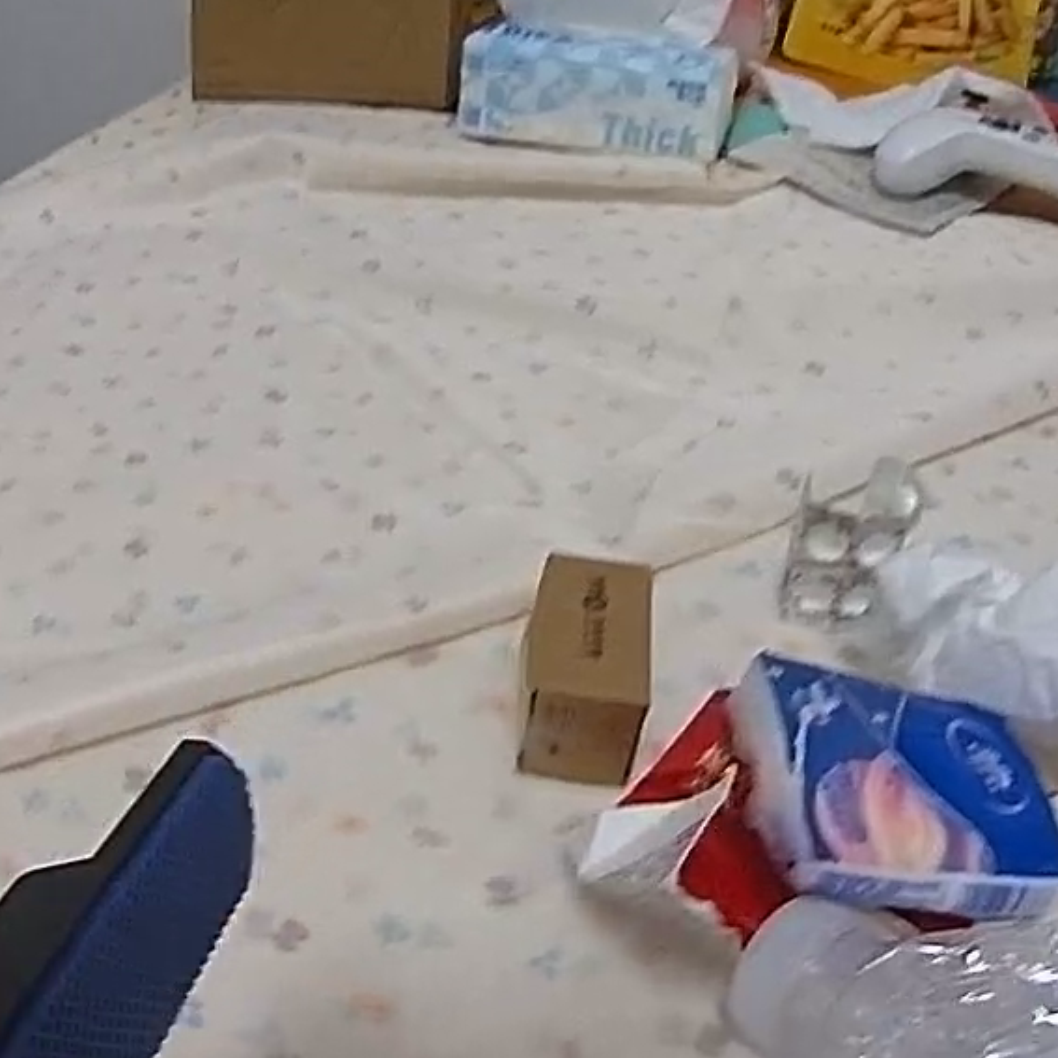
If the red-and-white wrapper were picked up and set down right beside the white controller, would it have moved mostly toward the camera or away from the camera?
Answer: away from the camera
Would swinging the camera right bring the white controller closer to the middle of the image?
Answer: yes
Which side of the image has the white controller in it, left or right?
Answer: right
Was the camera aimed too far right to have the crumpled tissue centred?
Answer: no
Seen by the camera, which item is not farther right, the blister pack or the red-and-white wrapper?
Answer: the red-and-white wrapper
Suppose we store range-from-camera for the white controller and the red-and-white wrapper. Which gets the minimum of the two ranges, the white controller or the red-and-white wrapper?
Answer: the red-and-white wrapper
